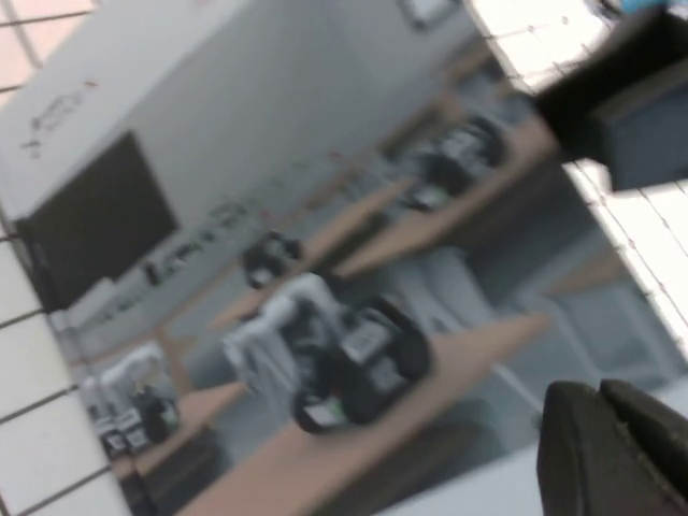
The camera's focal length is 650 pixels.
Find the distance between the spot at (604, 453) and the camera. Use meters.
0.086 meters

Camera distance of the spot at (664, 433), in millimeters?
91 millimeters

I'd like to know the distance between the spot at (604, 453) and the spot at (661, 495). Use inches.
0.4 inches

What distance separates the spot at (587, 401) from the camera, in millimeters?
101 millimeters

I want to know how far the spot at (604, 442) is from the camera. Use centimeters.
8.8 centimeters

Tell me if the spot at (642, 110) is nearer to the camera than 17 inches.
yes

